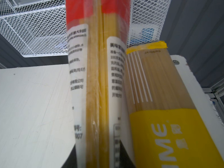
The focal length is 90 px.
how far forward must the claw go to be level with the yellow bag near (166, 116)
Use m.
0.021 m
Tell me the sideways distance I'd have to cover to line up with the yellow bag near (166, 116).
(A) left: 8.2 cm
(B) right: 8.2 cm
(B)
